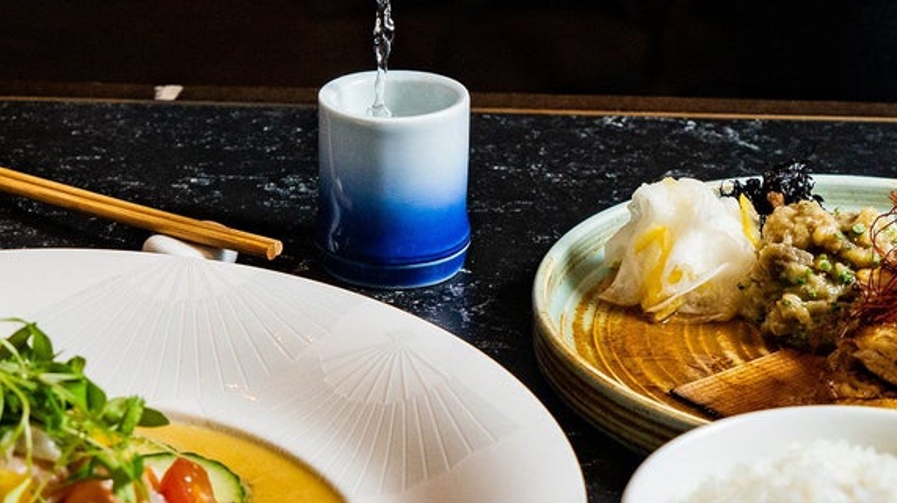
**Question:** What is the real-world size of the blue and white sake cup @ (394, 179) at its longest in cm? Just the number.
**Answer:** 7.3

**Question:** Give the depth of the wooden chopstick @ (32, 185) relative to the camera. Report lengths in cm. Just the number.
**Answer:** 90.4

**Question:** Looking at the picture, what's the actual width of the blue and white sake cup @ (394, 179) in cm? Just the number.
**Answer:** 5.0

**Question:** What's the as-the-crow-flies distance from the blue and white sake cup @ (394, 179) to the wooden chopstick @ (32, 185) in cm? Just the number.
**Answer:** 14.6

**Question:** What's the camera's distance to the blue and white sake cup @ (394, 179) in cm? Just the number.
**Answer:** 84.0

